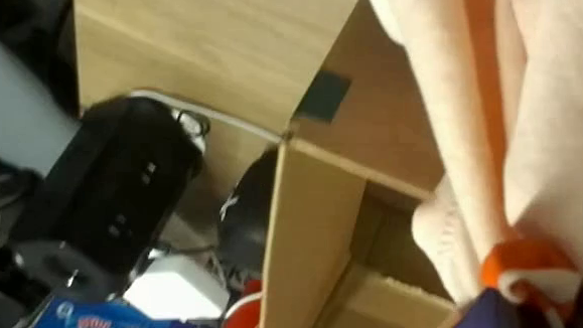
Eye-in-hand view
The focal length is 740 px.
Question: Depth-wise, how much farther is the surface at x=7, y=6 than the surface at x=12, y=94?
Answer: approximately 59.5 cm

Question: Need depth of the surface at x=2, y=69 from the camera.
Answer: approximately 119.1 cm

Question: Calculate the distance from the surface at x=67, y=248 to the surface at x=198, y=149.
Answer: approximately 16.4 cm

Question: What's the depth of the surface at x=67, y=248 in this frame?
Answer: approximately 63.7 cm

